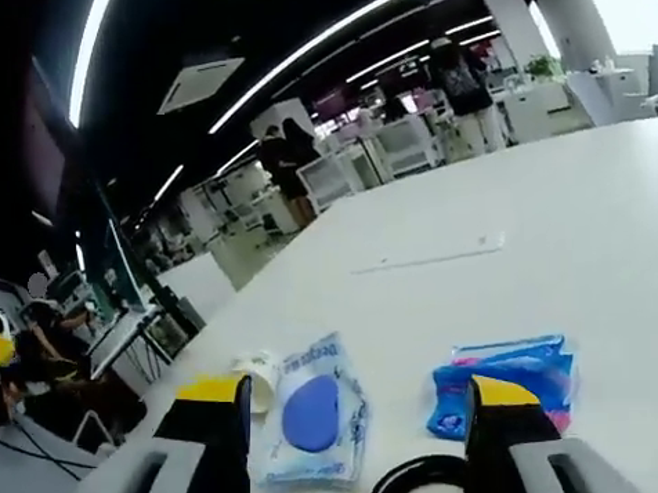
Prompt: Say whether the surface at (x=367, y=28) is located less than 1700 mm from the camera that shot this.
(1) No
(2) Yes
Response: (1) No

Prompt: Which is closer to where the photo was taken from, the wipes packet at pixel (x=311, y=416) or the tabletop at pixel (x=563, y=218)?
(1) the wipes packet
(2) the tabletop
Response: (1) the wipes packet

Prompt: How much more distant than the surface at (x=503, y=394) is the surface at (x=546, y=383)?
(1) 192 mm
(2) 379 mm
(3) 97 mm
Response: (3) 97 mm

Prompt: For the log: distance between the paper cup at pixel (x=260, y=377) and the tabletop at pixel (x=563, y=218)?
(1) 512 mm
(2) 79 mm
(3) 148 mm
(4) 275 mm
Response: (1) 512 mm

